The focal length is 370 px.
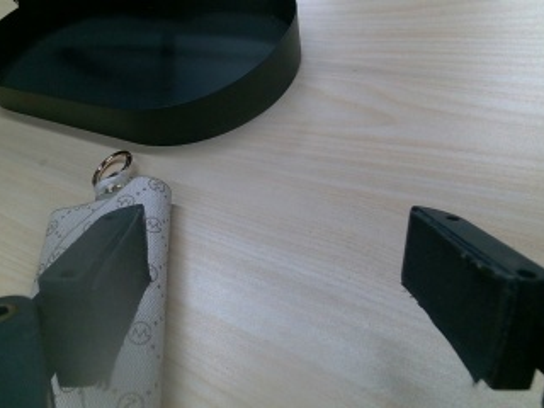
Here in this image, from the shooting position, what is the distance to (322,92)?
0.740 feet

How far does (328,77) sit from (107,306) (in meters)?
0.20

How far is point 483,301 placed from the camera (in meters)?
0.07

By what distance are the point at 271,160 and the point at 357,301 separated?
88mm

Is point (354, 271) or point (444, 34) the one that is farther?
point (444, 34)

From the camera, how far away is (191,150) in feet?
0.71

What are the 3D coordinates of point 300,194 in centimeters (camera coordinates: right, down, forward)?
(1.3, -0.5, 18.4)

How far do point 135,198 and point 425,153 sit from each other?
0.14 m

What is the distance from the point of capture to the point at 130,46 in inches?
11.89

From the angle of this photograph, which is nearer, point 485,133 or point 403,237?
point 403,237

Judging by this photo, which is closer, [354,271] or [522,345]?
[522,345]

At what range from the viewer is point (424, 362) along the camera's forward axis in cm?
13.3

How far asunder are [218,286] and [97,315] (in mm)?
98

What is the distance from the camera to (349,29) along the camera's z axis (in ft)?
0.85

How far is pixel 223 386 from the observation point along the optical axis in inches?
5.43

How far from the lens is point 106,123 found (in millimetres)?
224

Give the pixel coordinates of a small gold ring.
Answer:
(113, 165)

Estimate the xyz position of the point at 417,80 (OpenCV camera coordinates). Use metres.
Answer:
(0.082, -0.070, 0.217)
